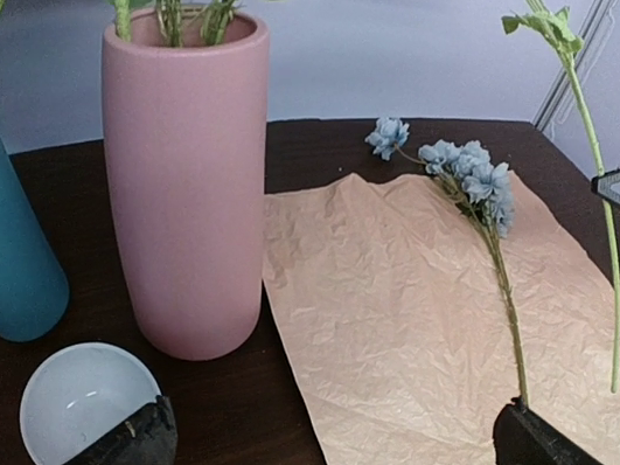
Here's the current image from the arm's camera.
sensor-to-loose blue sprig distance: 54.0 cm.
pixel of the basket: Not found.
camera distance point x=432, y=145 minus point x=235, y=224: 42.7 cm.
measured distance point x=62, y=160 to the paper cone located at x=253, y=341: Can't see any paper cone.
